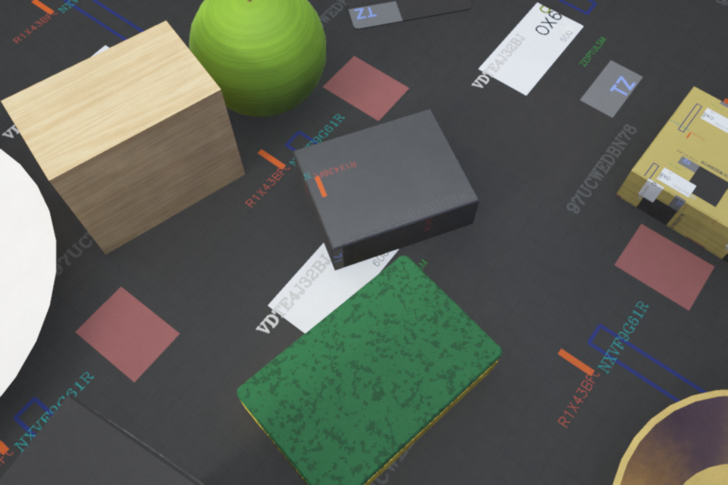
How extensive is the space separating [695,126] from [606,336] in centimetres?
13.9

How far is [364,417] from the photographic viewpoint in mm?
323

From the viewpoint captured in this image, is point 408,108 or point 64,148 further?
point 408,108

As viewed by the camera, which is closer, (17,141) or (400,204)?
(400,204)

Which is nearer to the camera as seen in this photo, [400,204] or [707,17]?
[400,204]

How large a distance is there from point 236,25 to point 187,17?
0.401ft

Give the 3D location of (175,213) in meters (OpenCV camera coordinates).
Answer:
(-0.112, -0.017, 0.402)

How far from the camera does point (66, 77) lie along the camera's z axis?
34.9 centimetres

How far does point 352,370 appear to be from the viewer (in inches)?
13.11

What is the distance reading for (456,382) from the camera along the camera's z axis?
1.084 feet

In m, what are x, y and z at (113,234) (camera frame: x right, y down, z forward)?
(-0.141, -0.004, 0.381)

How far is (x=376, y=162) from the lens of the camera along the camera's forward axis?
0.387m

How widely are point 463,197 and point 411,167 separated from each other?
0.114 feet

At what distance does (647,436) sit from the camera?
0.322m

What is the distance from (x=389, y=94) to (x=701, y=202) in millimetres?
199

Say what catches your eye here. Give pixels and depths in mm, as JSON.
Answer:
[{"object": "box", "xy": [384, 188], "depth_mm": 379}]

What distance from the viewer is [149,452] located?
179 millimetres

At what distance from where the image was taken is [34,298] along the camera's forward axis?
14.15 inches
